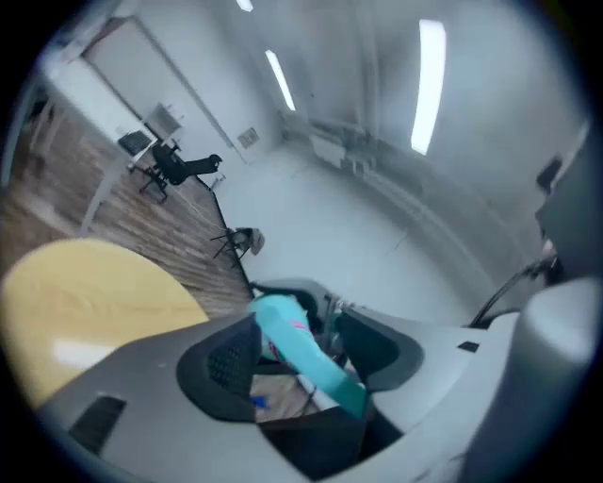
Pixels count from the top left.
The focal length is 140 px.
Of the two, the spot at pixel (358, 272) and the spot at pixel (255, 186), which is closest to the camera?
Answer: the spot at pixel (358, 272)
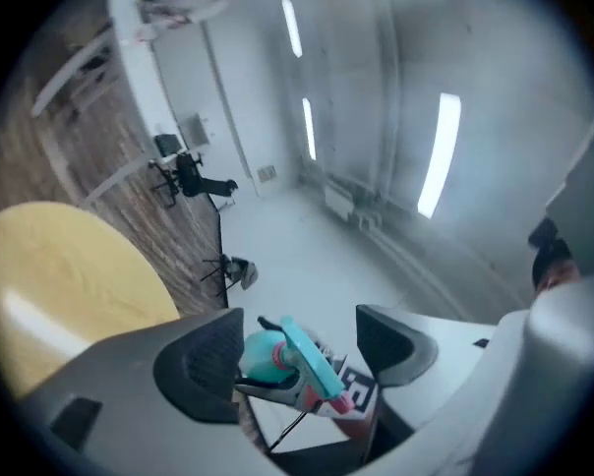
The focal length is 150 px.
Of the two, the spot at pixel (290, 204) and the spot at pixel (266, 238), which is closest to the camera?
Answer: the spot at pixel (266, 238)
